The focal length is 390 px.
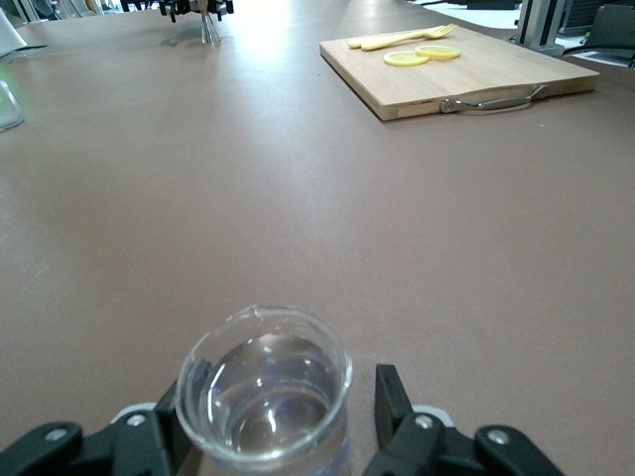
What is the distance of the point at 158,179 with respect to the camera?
326mm

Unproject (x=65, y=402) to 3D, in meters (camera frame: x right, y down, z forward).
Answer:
(-0.112, 0.072, 0.167)

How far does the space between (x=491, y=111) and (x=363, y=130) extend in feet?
0.434

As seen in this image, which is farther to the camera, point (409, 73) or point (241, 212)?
point (409, 73)

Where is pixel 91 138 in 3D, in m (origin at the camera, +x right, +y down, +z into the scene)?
(-0.252, -0.112, 0.420)

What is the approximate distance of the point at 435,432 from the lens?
0.105 meters

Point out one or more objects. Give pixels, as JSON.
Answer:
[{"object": "beaker", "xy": [265, 393]}]

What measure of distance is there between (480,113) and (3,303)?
1.359ft

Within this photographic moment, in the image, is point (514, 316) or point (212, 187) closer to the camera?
point (514, 316)

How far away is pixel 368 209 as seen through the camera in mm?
264

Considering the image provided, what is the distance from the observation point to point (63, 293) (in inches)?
8.82

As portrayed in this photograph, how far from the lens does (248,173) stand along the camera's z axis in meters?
0.322

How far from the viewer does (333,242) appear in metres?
0.240

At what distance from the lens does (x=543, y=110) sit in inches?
14.83

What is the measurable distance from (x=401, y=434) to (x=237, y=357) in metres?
0.073

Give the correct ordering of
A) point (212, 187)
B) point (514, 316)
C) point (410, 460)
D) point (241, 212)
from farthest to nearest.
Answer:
1. point (212, 187)
2. point (241, 212)
3. point (514, 316)
4. point (410, 460)

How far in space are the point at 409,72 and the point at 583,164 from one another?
0.767 ft

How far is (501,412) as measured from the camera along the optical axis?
0.485 feet
